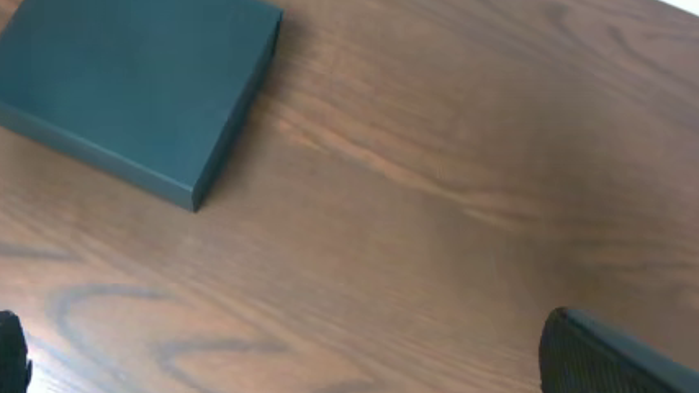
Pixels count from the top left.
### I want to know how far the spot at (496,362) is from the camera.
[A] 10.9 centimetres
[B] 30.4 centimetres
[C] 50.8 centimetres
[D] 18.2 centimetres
C

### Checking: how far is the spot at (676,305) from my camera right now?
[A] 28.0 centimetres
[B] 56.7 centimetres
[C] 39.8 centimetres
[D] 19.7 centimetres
B

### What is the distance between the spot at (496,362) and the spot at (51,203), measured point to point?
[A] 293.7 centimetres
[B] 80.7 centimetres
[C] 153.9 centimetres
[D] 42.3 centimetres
D

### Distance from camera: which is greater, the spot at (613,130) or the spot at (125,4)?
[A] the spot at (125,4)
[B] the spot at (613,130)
B

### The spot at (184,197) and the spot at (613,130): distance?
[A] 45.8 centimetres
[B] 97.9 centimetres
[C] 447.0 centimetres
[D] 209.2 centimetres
A

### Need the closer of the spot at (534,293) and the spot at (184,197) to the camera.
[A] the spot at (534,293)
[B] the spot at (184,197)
B

